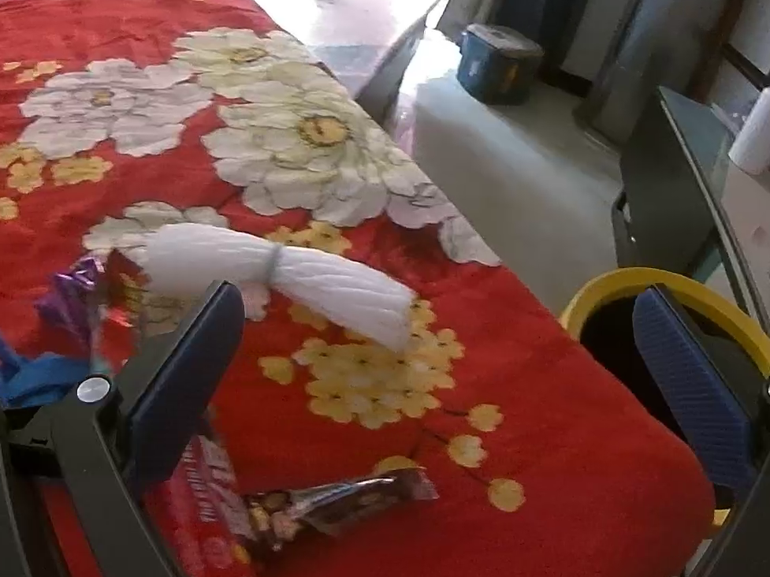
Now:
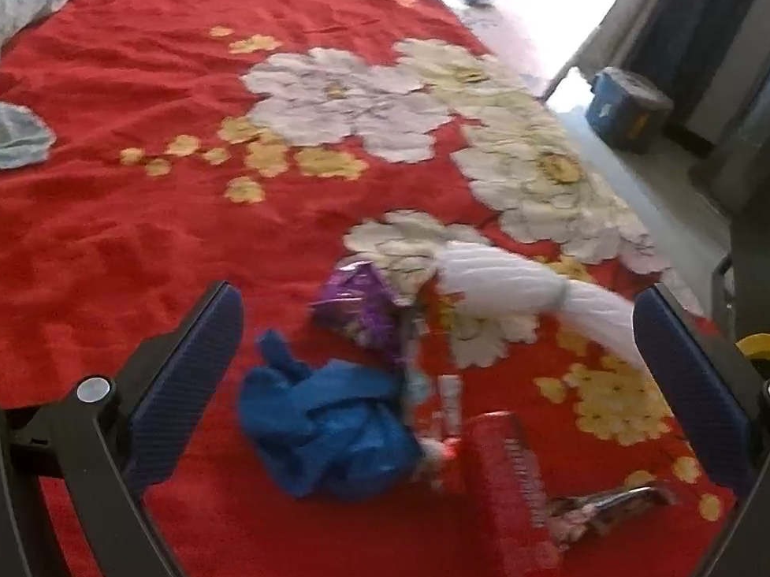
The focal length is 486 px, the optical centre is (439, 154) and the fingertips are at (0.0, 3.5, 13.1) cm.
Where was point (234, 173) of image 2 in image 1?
out of view
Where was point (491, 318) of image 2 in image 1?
[203, 298]
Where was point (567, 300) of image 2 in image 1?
[276, 270]
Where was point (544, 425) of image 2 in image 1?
[264, 409]
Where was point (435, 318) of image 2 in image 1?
[122, 304]
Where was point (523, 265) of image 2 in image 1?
[228, 238]
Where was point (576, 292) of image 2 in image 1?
[287, 259]
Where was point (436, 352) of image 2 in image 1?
[120, 337]
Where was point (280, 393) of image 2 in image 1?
out of view
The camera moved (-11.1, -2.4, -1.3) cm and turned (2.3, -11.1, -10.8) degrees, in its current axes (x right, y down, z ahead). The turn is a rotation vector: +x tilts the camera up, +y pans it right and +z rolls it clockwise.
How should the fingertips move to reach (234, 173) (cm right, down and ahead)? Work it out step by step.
Match in image 1: out of view, so can't triangulate
Estimated depth ≈ 27.0 cm
Right of the camera ≈ -12.2 cm
Down from the camera ≈ 1.1 cm
Offset = (right, down, depth) − fingertips = (-12.2, 1.1, 27.0) − (0.0, 3.5, 13.1) = (-12.2, -2.4, 13.9) cm
Between the fingers? no
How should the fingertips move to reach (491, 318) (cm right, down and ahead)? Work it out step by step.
Match in image 1: (203, 298)
Lens distortion: too large to triangulate
Estimated depth ≈ 23.7 cm
Right of the camera ≈ 2.6 cm
Down from the camera ≈ 8.4 cm
Offset = (right, down, depth) − fingertips = (2.6, 8.4, 23.7) − (0.0, 3.5, 13.1) = (2.6, 4.9, 10.6) cm
Between the fingers? no
